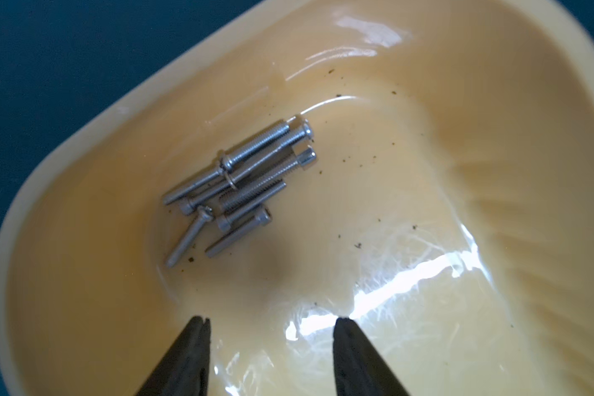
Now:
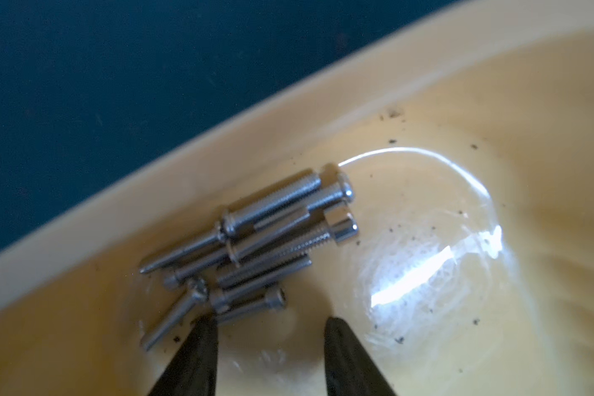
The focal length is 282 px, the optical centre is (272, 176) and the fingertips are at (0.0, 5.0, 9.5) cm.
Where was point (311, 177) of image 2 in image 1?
[283, 124]
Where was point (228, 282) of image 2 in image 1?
[229, 208]
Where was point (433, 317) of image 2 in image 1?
[382, 225]
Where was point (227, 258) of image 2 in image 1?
[227, 187]
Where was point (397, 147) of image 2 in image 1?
[341, 97]
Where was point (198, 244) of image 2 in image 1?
[205, 179]
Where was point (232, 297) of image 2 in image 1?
[232, 219]
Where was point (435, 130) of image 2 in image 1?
[365, 82]
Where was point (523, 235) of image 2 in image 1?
[437, 154]
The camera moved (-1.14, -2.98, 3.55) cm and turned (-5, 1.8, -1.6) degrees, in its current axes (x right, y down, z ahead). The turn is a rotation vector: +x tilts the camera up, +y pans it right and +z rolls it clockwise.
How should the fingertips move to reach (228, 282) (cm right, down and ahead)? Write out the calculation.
Same point in image 1: (229, 208)
Lens distortion: small
With the camera's turn undone = (229, 208) rotated by (5, -1.8, 1.6) degrees = (220, 182)
Parallax in y = 182 - 282 = -100 px
Pixels from centre = 182 - 176 = 6 px
Depth = (focal length · move down - pixels from centre · move ahead) / parallax = (282 · (-2.98) - 6 · 3.55) / (-100) = (-840.36 - 21.3) / (-100) = -861.66 / (-100) = 8.6 cm
Right of the camera ≈ -1.3 cm
Down from the camera ≈ 3.0 cm
From the fingertips = (right, down, depth) - fingertips = (-1.3, 3.0, 8.6) - (0.0, 5.0, 9.5) = (-1.3, -2.0, -0.9) cm
Is that point where the fingertips would close? no
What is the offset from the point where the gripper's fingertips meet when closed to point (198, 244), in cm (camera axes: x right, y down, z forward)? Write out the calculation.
Same point in image 1: (205, 179)
Lens distortion: small
With the camera's turn undone = (205, 179) rotated by (5, -1.8, 1.6) degrees = (196, 152)
Parallax in y = 152 - 244 = -92 px
Pixels from centre = 152 - 176 = -24 px
Depth = (focal length · move down - pixels from centre · move ahead) / parallax = (282 · (-2.98) - (-24) · 3.55) / (-92) = (-840.36 - (-85.2)) / (-92) = -755.16 / (-92) = 8.2 cm
Right of the camera = (x - centre x) · depth / focal length = (198 - 272) · 8.2 / 282 = -2.2 cm
Down from the camera = (y - centre y) · depth / focal length = (244 - 176) · 8.2 / 282 = 2.0 cm
From the fingertips = (right, down, depth) - fingertips = (-2.2, 2.0, 8.2) - (0.0, 5.0, 9.5) = (-2.2, -3.0, -1.3) cm
Is that point where the fingertips would close? no
